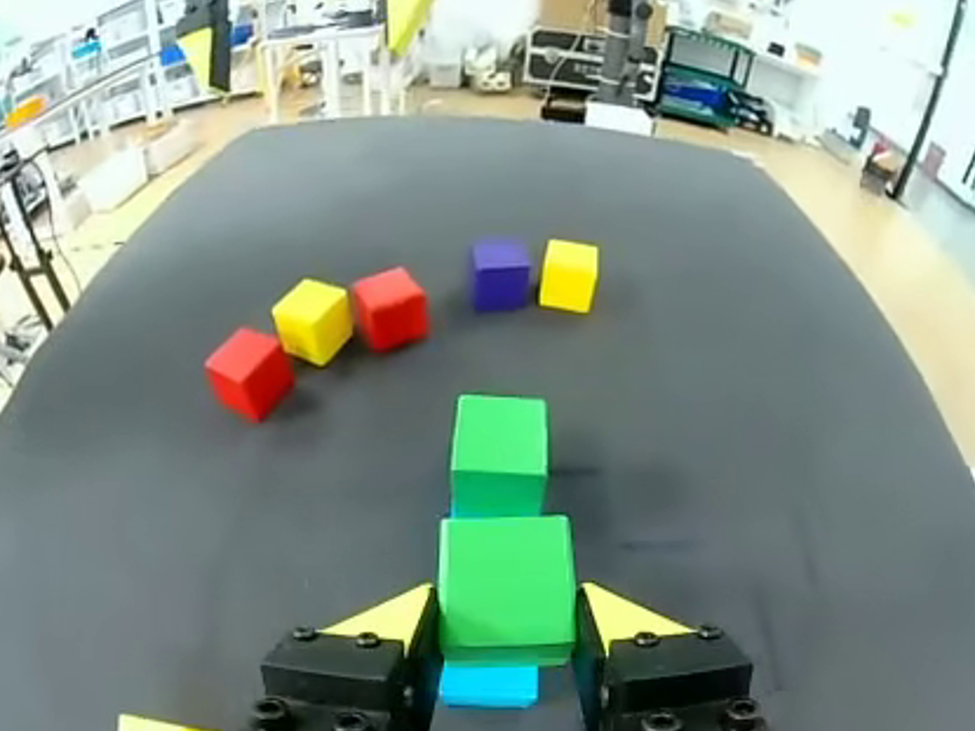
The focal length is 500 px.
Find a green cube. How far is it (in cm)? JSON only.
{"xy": [501, 428], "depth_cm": 15.9}
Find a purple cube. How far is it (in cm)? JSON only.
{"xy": [501, 262], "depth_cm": 27.1}
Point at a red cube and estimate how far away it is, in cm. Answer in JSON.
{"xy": [252, 374], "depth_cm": 20.5}
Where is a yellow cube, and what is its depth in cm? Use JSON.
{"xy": [313, 320], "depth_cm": 22.9}
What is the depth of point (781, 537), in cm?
20.7
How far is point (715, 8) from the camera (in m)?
2.85
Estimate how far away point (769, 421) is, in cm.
25.4
